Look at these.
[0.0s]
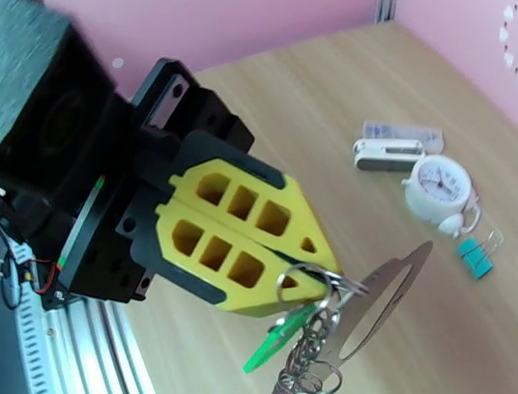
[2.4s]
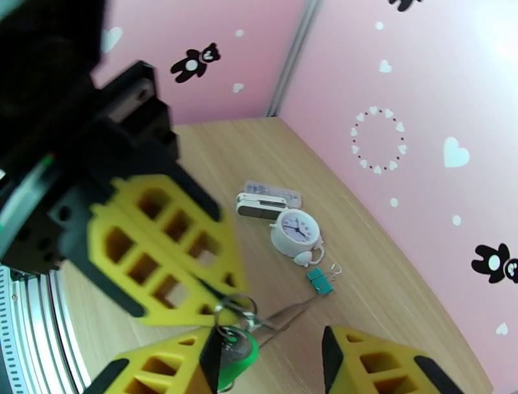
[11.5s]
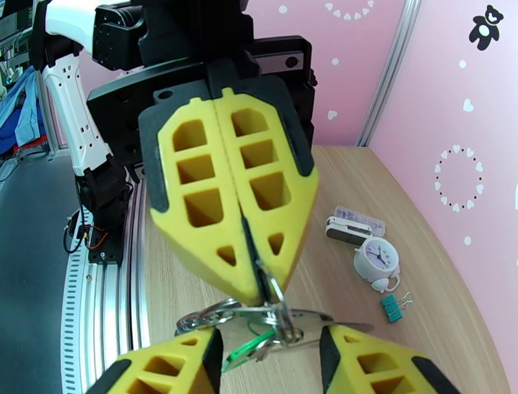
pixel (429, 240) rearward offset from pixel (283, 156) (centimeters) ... 53.0
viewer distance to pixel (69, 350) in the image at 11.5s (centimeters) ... 27.4
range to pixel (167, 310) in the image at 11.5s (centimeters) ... 37.9
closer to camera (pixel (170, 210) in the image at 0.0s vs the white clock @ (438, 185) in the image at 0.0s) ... pixel (170, 210) in the image at 0.0s
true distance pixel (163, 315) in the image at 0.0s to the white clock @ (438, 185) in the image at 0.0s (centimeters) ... 38.7
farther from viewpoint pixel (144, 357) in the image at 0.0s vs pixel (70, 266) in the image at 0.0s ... pixel (144, 357) in the image at 0.0s
